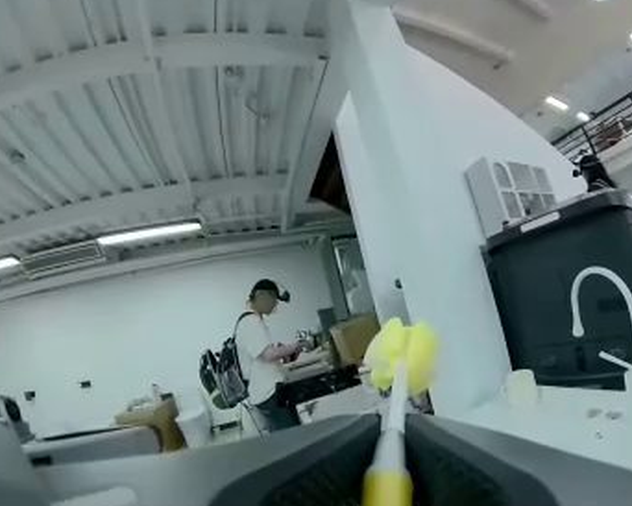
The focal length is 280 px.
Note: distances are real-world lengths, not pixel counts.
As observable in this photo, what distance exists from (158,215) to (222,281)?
1298mm

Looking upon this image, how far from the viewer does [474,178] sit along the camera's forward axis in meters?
2.022

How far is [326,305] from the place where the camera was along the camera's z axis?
403.1cm

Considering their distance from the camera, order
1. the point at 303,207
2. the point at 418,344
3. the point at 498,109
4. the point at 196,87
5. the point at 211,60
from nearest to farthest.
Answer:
the point at 418,344
the point at 211,60
the point at 196,87
the point at 498,109
the point at 303,207

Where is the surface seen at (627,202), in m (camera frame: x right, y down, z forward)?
(0.841, -0.173, 0.467)

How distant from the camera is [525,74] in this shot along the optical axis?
13.100 feet

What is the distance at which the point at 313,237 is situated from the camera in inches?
166.05

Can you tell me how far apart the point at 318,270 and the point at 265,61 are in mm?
3107

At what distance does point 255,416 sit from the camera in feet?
5.346

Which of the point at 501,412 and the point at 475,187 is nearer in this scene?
the point at 501,412

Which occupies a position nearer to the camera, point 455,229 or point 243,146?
point 455,229

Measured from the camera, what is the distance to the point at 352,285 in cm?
264.4

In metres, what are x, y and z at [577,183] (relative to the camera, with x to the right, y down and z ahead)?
(3.007, -0.929, 2.344)

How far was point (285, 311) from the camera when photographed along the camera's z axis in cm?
401.1

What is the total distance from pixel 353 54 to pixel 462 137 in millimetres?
1565

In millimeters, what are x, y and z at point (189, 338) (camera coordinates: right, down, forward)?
(-1850, 1180, 3919)

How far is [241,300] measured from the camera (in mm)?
4131

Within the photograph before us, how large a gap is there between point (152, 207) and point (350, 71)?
2.632m

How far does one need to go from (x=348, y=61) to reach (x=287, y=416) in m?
1.960

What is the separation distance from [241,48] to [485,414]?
6.847 feet

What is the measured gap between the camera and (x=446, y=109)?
2.277 m

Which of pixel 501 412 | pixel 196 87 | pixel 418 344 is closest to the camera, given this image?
pixel 418 344
